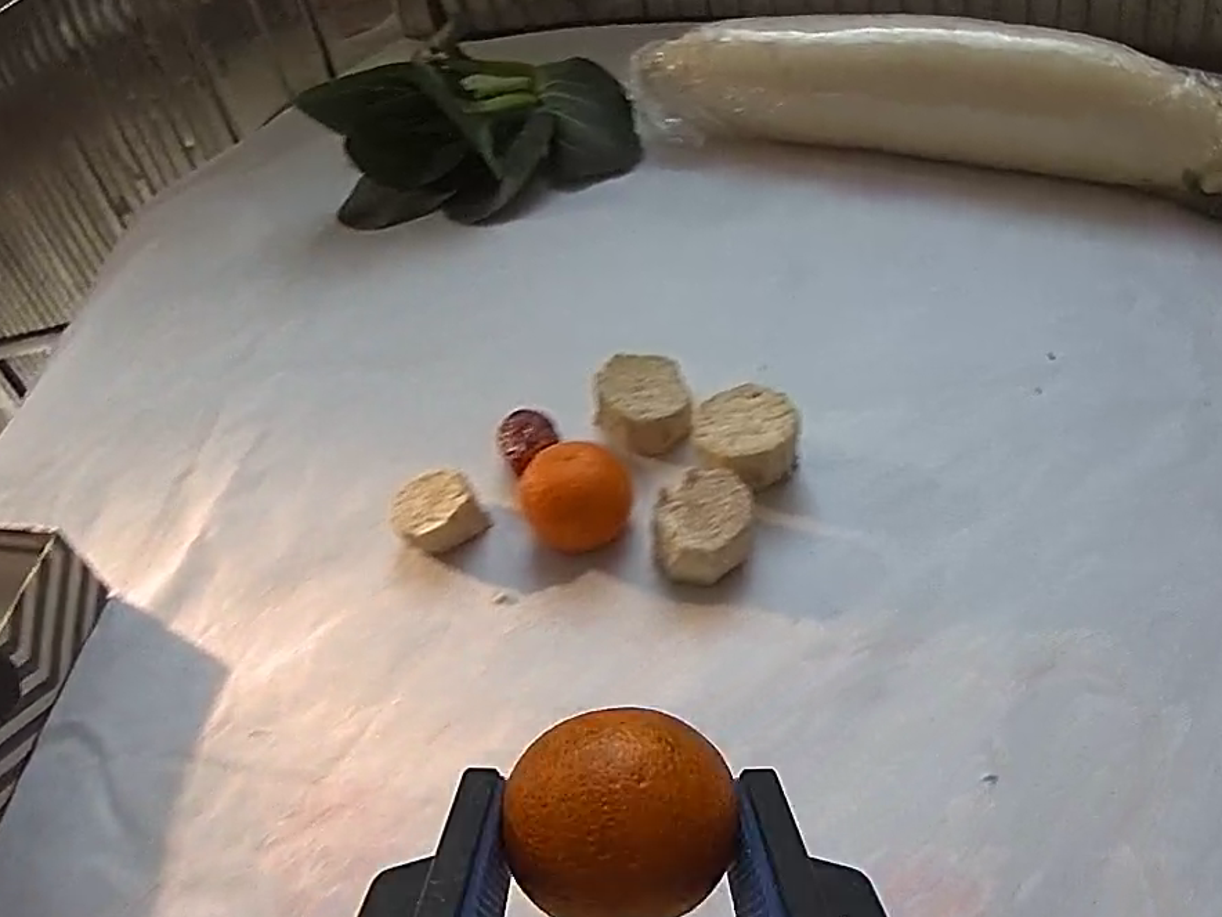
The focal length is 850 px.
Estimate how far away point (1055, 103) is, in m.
0.287
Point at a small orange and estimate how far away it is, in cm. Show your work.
Pixel: (577, 488)
Opposite edges: (519, 497), (632, 497)
Apparent size = 632 - 519 = 113 px
Actual size ≈ 3.2 cm
Distance from the camera = focal length * actual size / apparent size = 850 * 3.2 / 113 = 24.1 cm
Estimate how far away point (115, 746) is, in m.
0.241
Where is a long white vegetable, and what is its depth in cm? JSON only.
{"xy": [944, 89], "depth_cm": 30.5}
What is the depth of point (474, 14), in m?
0.527
